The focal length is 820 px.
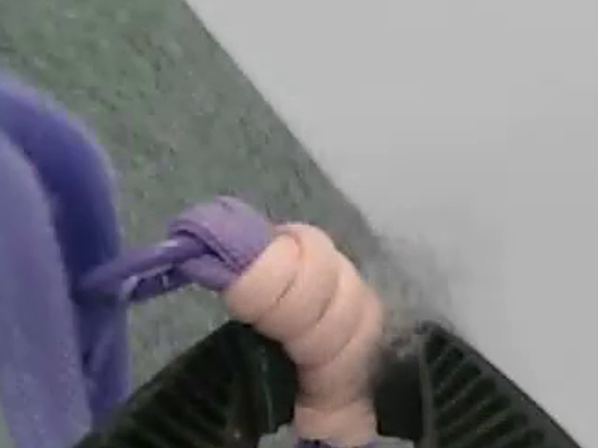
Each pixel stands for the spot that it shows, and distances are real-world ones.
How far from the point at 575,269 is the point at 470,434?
34.7 centimetres

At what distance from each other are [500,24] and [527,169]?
0.076m

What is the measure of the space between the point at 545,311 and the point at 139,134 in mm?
234

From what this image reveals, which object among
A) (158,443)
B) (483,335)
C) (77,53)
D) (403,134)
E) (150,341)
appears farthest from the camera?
(483,335)

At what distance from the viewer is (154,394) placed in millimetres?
106

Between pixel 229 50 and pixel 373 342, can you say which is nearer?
pixel 373 342

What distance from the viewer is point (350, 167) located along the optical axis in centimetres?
45.3

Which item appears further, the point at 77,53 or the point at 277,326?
the point at 77,53

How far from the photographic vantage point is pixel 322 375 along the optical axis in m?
0.116

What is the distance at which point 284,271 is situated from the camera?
0.102m

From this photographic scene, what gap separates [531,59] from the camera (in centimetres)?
37.8

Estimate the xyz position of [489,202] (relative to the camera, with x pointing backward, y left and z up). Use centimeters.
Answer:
(-42.6, -10.0, 1.1)

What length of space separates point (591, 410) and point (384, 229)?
159 millimetres

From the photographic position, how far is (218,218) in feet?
0.342

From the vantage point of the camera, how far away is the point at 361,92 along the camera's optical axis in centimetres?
42.8

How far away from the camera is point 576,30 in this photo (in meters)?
0.361

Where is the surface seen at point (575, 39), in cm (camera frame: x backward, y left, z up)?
(-36.4, -12.7, 8.5)

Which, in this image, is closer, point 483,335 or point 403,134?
point 403,134

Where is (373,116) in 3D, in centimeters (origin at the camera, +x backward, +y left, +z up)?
(-43.1, -3.9, 5.7)

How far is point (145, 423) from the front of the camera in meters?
0.101

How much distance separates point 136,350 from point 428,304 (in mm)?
191

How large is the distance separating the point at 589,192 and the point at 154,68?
0.731 ft

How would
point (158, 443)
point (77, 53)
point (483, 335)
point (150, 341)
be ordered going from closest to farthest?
point (158, 443) → point (150, 341) → point (77, 53) → point (483, 335)
